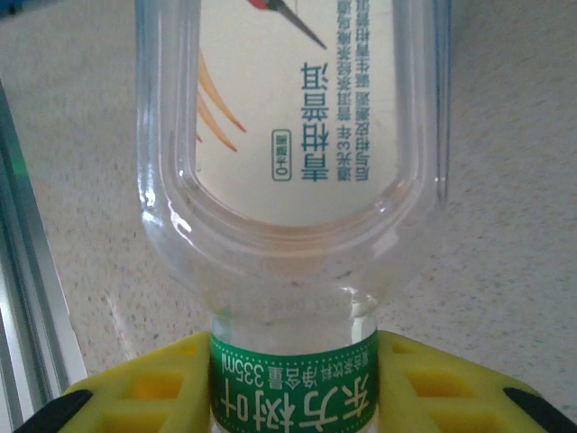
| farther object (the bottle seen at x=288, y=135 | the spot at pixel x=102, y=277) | spot at pixel x=102, y=277 |
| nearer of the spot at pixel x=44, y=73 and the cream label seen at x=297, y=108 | cream label seen at x=297, y=108 |
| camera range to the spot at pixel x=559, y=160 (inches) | 13.8 |
